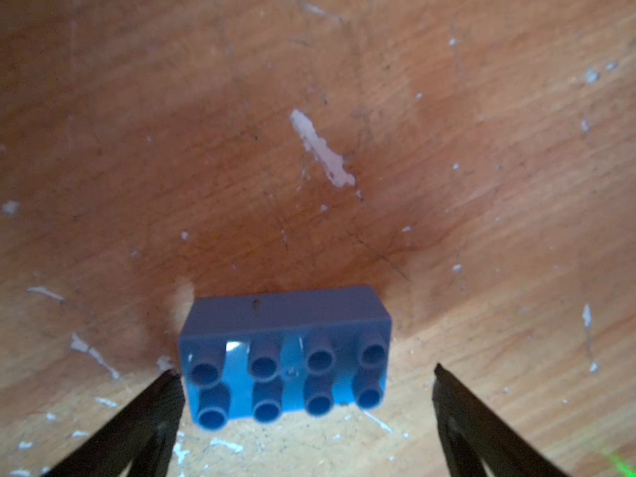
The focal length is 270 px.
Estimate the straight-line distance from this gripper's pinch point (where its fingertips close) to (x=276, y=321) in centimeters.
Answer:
3.0

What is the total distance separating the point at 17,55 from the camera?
0.060 metres

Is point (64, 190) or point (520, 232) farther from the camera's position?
point (520, 232)

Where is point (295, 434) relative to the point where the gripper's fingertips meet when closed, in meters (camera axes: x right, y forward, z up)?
(-0.005, 0.023, -0.033)

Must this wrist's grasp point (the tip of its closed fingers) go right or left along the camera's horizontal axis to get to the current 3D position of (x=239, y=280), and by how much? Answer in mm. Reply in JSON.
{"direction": "left", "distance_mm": 22}

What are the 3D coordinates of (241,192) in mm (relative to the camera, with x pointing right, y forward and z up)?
(-24, 81, 13)

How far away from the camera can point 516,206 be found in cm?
10.2

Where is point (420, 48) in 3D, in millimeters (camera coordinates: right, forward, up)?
(29, 77, 51)

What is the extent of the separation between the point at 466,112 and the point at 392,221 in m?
0.039

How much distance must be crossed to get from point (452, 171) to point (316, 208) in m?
0.047

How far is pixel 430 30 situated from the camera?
0.251 ft

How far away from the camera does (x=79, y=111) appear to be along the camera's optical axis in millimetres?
66

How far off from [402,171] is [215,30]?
6.6 centimetres

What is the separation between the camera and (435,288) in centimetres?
10.7

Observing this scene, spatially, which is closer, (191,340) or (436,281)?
(191,340)

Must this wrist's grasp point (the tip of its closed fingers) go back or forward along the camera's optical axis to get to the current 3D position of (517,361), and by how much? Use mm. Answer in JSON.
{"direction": "forward", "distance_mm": 34}

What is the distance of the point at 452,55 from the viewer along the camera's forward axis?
80mm

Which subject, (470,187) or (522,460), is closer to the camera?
(522,460)

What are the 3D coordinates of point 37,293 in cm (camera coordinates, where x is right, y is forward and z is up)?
(-8.8, 7.9, -1.6)

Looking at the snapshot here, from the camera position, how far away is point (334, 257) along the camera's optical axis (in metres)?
0.095

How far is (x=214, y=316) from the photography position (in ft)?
0.269

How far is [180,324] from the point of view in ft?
0.302

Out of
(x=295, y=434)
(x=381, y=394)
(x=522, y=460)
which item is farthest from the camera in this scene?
(x=295, y=434)

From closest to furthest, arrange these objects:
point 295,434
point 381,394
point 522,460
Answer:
point 522,460, point 381,394, point 295,434

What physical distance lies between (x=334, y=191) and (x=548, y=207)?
82 mm

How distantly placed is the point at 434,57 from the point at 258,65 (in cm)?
5.1

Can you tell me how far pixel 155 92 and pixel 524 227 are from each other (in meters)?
0.131
